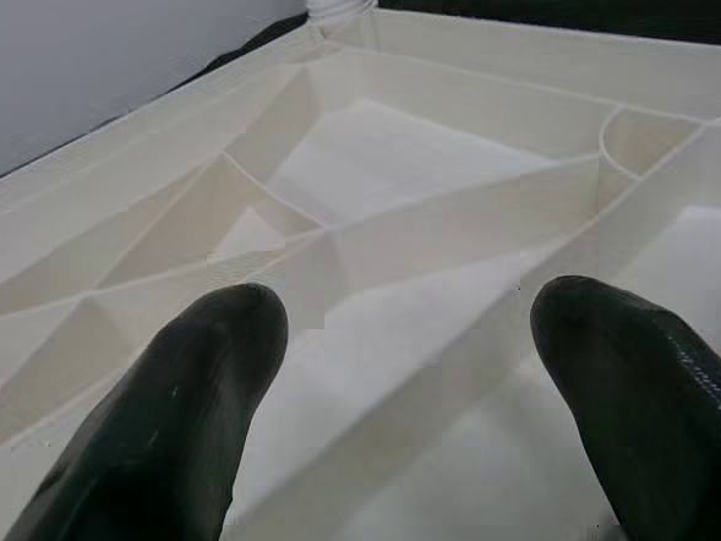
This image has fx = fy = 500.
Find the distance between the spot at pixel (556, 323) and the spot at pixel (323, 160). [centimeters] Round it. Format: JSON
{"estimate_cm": 22}

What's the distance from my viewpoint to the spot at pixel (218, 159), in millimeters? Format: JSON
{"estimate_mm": 268}

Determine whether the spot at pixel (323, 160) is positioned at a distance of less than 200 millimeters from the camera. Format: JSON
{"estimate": false}

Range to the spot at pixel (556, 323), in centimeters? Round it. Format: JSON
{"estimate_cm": 9}

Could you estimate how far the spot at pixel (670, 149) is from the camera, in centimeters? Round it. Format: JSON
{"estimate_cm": 18}

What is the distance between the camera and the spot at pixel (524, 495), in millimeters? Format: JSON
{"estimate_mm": 129}

